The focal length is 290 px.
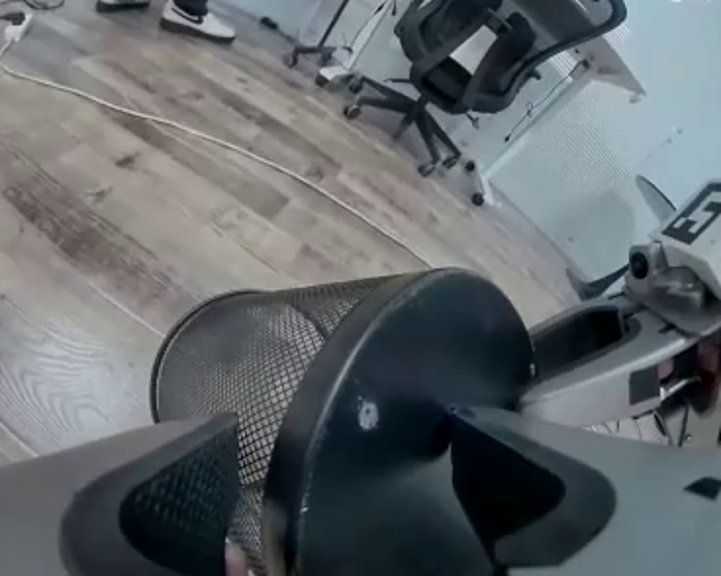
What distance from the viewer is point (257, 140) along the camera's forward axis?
663 mm

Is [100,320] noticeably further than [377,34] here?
No

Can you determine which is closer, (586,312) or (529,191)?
(586,312)

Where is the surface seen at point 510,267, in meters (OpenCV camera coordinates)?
(0.599, -0.078, 1.116)

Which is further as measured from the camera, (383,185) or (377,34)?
(377,34)

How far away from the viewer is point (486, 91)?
2.905ft

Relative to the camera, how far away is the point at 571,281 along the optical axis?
1.632m

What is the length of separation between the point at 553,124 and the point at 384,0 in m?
1.162

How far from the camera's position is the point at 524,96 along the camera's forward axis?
112.2 centimetres

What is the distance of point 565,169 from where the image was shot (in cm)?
158.0

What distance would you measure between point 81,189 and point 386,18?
1.308m

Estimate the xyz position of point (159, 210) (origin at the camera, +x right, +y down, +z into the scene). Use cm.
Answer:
(-32.8, -12.4, 41.5)

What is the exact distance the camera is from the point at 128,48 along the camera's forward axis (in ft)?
1.900

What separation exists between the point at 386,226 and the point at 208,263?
47.2 cm

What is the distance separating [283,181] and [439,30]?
2.556 ft

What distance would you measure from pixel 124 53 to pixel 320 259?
0.864 meters

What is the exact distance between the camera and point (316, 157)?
2.505 ft

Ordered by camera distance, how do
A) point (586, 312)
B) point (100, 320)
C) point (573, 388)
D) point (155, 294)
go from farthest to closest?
point (155, 294) → point (100, 320) → point (586, 312) → point (573, 388)

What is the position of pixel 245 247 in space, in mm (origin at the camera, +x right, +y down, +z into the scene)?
(-195, -67, 478)

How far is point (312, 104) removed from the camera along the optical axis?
0.962 meters

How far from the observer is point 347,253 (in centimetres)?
61.7

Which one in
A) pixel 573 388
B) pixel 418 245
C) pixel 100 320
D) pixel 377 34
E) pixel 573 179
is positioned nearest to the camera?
pixel 573 388

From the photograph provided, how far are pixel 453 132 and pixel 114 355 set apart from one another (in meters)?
1.805
